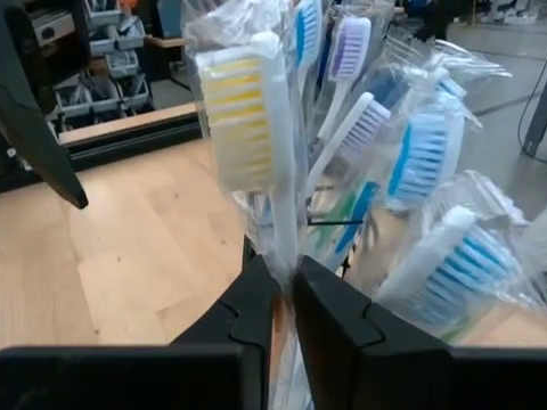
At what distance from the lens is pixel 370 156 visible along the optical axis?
0.399ft

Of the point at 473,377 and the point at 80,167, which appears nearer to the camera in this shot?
the point at 473,377

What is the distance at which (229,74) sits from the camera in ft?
0.281

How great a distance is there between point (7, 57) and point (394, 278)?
0.153 meters

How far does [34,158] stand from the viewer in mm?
121

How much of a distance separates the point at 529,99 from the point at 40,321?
3.493 m

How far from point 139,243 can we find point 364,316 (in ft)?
0.957

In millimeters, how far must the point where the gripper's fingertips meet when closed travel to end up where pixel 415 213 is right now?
44

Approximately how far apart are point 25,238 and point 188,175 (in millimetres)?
178

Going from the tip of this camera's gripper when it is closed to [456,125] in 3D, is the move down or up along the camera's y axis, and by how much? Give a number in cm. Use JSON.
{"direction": "up", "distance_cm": 4.2}

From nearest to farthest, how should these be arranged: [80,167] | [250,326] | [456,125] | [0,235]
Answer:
[250,326] → [456,125] → [0,235] → [80,167]

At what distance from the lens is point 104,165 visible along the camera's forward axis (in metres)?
0.439

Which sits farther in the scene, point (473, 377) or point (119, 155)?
point (119, 155)

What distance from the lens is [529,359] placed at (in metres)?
0.036

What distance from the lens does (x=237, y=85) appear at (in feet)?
0.283

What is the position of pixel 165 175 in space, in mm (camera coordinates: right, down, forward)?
(-127, -34, 423)

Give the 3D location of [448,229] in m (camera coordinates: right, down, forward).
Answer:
(0.049, 0.007, 0.107)

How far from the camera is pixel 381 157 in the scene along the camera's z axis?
120 mm

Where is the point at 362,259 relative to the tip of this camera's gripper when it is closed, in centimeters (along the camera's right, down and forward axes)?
(2.8, -0.1, 1.8)

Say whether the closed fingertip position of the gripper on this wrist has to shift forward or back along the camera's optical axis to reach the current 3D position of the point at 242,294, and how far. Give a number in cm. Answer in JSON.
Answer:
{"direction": "back", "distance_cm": 3.3}

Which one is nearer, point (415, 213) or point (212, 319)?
point (212, 319)

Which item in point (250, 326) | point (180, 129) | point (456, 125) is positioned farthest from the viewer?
point (180, 129)

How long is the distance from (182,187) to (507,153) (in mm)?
2510

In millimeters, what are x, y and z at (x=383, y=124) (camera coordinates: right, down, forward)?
(34, -25, 119)

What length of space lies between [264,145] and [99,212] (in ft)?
1.060

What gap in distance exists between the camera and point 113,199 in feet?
1.249

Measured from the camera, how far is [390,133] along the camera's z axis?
0.388 feet
